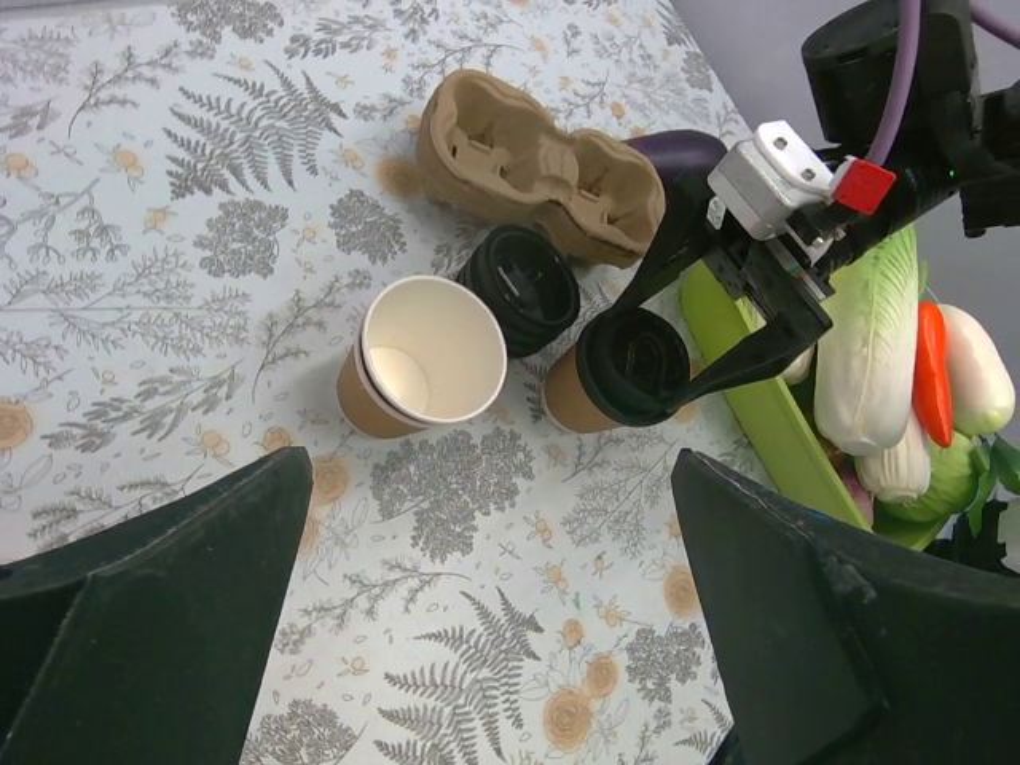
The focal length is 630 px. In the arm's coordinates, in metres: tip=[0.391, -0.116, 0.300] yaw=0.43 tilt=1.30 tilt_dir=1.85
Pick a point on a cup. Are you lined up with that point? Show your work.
Cup: at (611, 383)
Where the gripper would land if lowered vertically: (277, 569)
Gap right in the picture ≈ 0.178 m
Gap up in the picture ≈ 0.120 m
Picture right, in the arm's axes = (cos(yaw), sin(yaw)) = (cos(0.43), sin(0.43)) = (0.909, 0.417)
Picture up, in the arm's axes = (-sin(yaw), cos(yaw)) = (-0.417, 0.909)
Move = gap right × picture right + gap up × picture up = 0.178 × (0.909, 0.417) + 0.120 × (-0.417, 0.909) = (0.112, 0.183) m
Goal = tip + move = (0.391, -0.116) + (0.112, 0.183) = (0.503, 0.067) m
Length of the move = √(0.112² + 0.183²) = 0.215 m
Lined up (within 0.02 m)? 0.215 ≥ 0.02, so no
